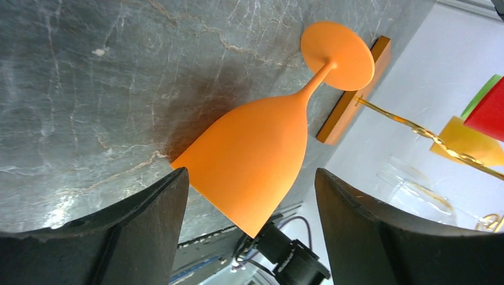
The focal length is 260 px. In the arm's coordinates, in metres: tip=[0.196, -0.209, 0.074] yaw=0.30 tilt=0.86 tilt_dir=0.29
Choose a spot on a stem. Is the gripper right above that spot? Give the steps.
Stem: pixel (305, 93)
Spot straight below the gripper: (178, 120)
Gap right in the picture ~ 0.091 m
Gap up in the picture ~ -0.010 m, after correcting for the viewing angle (in raw pixels, the point is above the landing spot)
Picture right, in the arm's axes = (cos(yaw), sin(yaw)) = (cos(0.30), sin(0.30)) = (0.955, 0.296)
Picture up, in the arm's axes = (-sin(yaw), cos(yaw)) = (-0.296, 0.955)
Move = gap right * picture right + gap up * picture up = 0.091 * (0.955, 0.296) + (-0.010) * (-0.296, 0.955) = (0.090, 0.017) m
Target = tip + move = (0.196, -0.209) + (0.090, 0.017) = (0.286, -0.192) m
Length of the move = sqrt(0.090**2 + 0.017**2) = 0.092 m
Lined up (within 0.02 m)? 0.092 >= 0.02, so no
